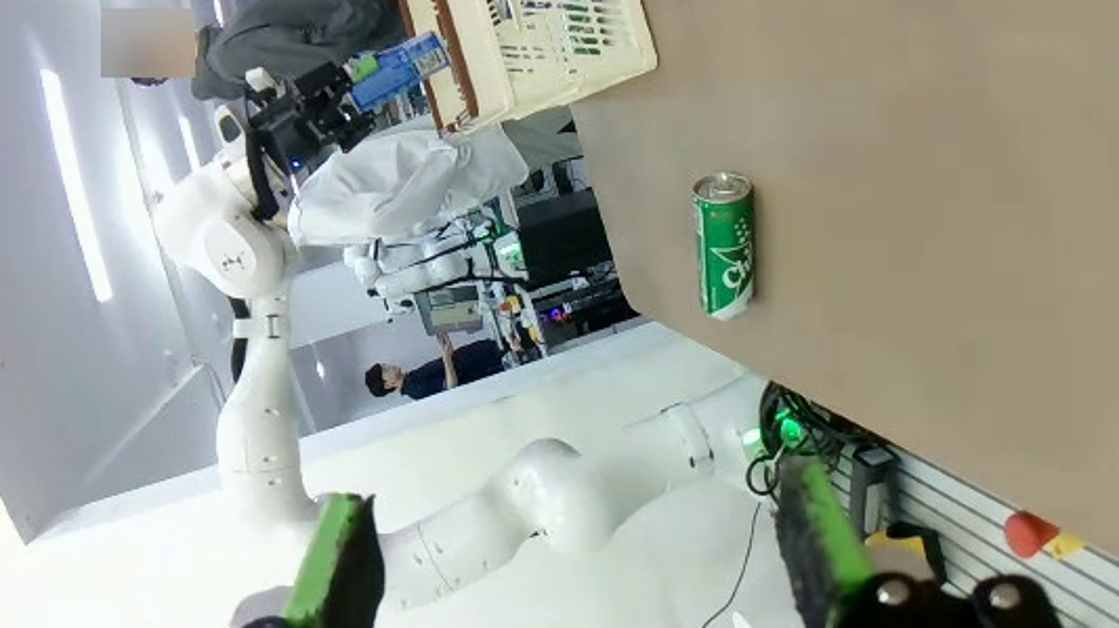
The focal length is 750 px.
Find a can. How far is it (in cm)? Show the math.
Location: (725, 208)
Endpoints: (723, 173), (723, 318)
Size in the image = 318 - 173 = 145 px
True size ≈ 13.7 cm
Distance from the camera = focal length * true size / size in the image = 750 * 13.7 / 145 = 70.9 cm
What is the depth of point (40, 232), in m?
2.525
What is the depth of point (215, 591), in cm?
125.4
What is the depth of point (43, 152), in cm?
265.7
